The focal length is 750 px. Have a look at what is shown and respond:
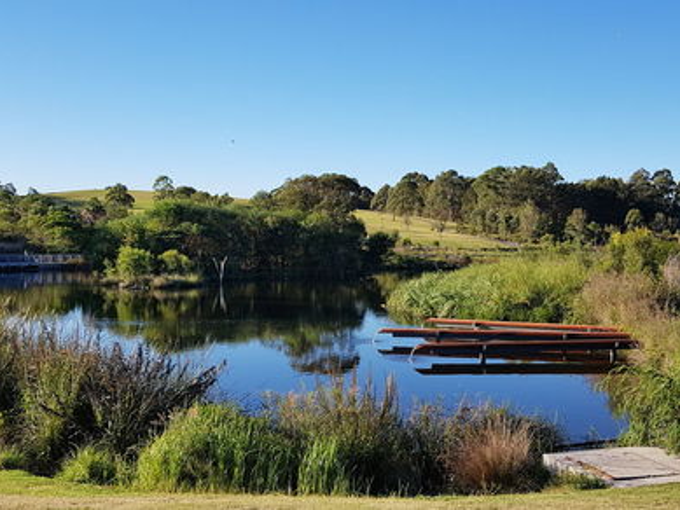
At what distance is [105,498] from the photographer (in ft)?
22.2

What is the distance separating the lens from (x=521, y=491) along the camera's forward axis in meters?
8.51

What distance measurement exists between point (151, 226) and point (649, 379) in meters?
51.1

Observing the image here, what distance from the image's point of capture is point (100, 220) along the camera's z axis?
74.0 metres

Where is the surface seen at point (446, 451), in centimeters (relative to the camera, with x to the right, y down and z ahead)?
(136, 251, 959)

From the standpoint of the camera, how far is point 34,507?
6.06m

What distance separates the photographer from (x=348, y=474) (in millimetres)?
8492

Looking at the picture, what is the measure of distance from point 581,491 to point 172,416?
15.3 ft

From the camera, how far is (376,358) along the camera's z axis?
21048mm

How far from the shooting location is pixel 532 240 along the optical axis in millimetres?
78348

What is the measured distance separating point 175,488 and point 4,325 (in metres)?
4.87

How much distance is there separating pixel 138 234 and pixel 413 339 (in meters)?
35.4

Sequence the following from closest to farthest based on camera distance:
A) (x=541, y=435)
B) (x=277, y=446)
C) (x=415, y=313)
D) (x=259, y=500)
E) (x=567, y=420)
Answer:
1. (x=259, y=500)
2. (x=277, y=446)
3. (x=541, y=435)
4. (x=567, y=420)
5. (x=415, y=313)

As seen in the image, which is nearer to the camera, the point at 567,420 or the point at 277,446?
the point at 277,446

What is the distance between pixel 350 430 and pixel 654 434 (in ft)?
14.4

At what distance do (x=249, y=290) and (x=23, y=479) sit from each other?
132 feet

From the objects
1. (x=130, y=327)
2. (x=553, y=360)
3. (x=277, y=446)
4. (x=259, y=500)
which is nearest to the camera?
(x=259, y=500)

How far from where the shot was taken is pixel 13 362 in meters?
10.7

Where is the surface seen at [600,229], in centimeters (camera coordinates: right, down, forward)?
(2717, -264, 7810)

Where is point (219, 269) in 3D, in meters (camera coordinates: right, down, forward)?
(-9.41, 1.16, 58.99)

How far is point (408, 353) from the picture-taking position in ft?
72.8

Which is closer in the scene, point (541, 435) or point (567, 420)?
point (541, 435)

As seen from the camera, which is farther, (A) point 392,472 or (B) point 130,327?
(B) point 130,327
